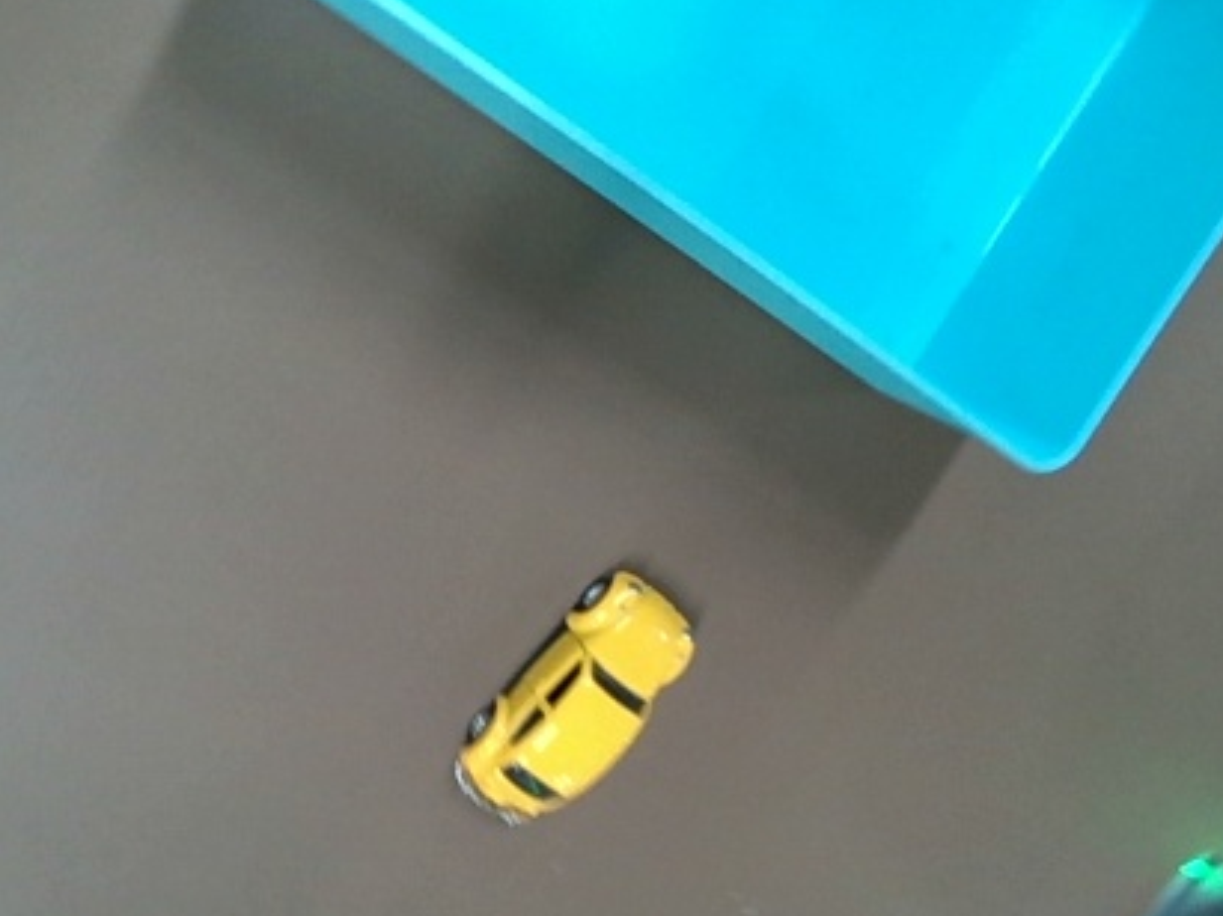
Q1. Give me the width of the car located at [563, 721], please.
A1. Approx. 2.0 inches

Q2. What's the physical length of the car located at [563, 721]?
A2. Approx. 4.4 inches

